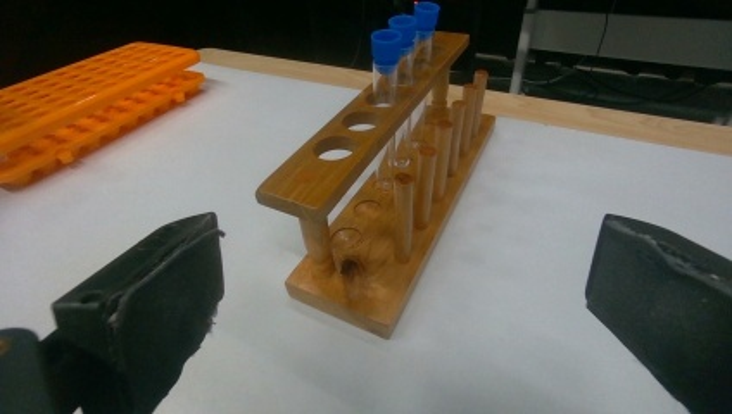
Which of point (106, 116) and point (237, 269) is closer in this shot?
point (237, 269)

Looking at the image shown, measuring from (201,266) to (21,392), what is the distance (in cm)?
3.4

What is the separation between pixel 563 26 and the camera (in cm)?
143.8

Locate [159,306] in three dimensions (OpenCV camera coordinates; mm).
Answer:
(-36, 17, 65)

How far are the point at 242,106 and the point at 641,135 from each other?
1.387 ft

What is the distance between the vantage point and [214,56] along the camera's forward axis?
25.03 inches

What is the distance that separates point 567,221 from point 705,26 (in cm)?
152.7

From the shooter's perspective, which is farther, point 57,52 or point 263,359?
point 57,52

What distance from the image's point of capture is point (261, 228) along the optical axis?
27.6 centimetres

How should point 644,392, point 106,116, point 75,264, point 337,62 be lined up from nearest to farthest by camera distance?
point 644,392, point 75,264, point 106,116, point 337,62

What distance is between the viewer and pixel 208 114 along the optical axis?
1.393ft

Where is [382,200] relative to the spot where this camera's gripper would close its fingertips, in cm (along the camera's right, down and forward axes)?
(0.3, -1.0, 15.5)

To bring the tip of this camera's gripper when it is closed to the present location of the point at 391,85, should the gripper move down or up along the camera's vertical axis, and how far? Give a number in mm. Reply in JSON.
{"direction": "up", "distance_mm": 77}

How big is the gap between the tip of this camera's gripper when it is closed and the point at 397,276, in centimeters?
10.9

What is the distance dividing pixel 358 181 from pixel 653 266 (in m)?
0.249

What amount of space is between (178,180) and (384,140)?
0.216 m

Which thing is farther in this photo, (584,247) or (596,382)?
(584,247)

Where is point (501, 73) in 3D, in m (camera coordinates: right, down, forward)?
(0.704, -0.689, 1.933)

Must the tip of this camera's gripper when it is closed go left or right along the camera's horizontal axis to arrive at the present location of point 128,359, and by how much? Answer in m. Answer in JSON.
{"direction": "left", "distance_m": 0.046}

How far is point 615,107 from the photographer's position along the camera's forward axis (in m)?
1.598

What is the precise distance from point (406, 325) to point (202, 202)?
0.194 m

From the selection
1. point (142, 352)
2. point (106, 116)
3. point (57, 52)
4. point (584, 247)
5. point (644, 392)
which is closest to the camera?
point (142, 352)

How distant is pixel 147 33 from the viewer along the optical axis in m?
1.289

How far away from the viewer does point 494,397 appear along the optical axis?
0.579ft

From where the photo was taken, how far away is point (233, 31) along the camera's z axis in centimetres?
154.7

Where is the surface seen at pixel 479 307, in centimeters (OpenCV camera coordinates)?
(6.5, 5.8, 21.3)

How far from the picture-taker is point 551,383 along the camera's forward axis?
0.179 metres
